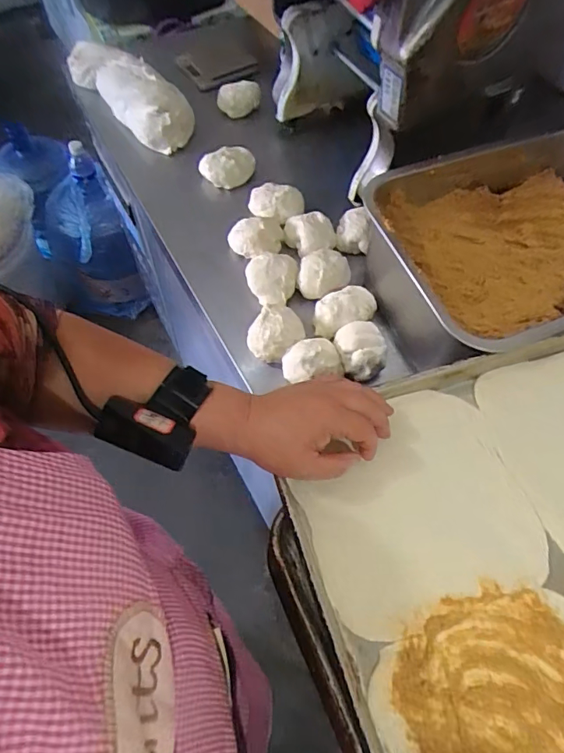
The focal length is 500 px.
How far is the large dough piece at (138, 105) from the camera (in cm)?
84.2
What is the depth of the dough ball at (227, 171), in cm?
78.0
